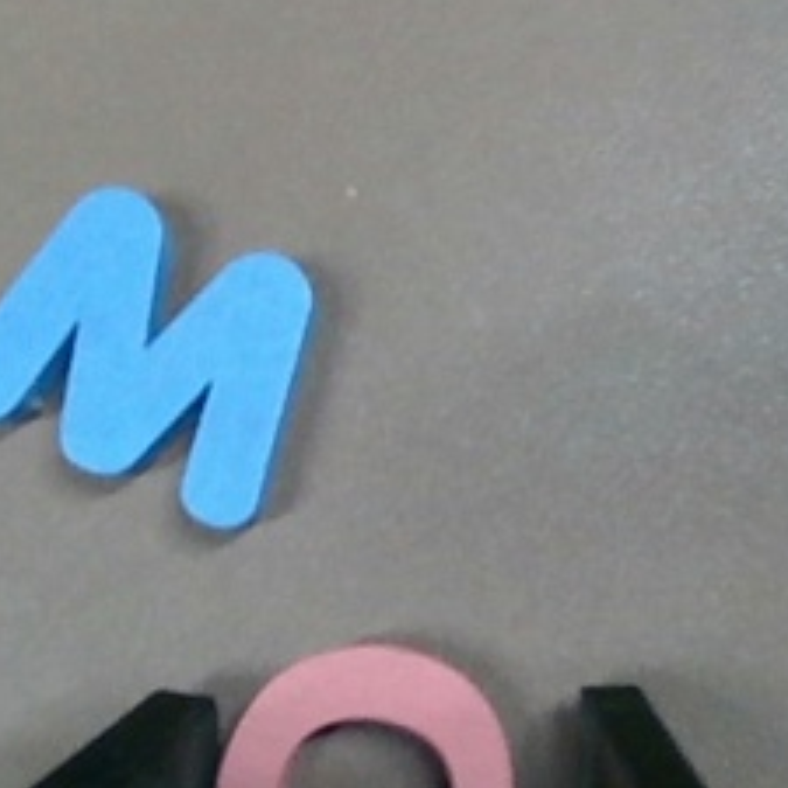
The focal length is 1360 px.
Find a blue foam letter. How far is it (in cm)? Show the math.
Position in the image: (75, 323)
Opposite edges: (12, 287), (284, 409)
Span in pixels = √((284 − 12)² + (409 − 287)²) = 298 px
Real span ≈ 3.5 cm
Depth = focal length × real span ÷ span in pixels = 1360 × 3.5 ÷ 298 = 16.0 cm
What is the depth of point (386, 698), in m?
0.15
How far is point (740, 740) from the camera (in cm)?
15.5
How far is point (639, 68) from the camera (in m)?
0.17
